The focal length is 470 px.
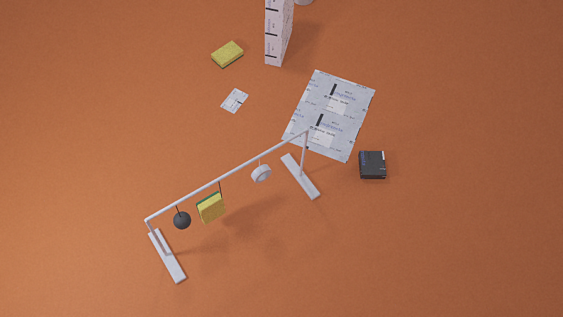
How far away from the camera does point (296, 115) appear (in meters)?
1.474

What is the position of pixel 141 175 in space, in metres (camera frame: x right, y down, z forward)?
(-0.404, 0.048, 1.355)

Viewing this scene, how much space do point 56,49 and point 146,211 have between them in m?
0.685

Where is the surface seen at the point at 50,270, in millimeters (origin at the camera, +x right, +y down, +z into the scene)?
(-595, 289, 1213)

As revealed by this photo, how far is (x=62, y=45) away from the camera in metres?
1.577

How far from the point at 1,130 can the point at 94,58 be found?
36.1 centimetres

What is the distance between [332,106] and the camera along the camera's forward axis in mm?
1495

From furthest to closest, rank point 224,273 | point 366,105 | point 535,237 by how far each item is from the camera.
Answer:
point 366,105, point 535,237, point 224,273

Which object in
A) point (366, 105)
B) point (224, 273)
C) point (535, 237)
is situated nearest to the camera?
point (224, 273)

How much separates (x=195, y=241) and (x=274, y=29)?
2.186 feet

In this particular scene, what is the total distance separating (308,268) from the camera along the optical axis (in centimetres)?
124.1

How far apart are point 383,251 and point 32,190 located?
3.239 ft

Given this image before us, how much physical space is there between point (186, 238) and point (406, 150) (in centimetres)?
69.7

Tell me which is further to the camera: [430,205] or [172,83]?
[172,83]

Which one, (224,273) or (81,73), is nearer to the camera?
(224,273)

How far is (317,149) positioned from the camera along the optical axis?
141.7 centimetres

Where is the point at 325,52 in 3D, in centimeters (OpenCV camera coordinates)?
(15.1, -36.1, 160.4)

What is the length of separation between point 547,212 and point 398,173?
43.1 cm

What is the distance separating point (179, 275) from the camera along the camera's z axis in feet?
3.960

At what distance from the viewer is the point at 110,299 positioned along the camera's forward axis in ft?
3.884

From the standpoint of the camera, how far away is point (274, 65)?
156.4 cm

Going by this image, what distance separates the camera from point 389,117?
4.867 feet

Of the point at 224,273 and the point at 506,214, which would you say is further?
the point at 506,214
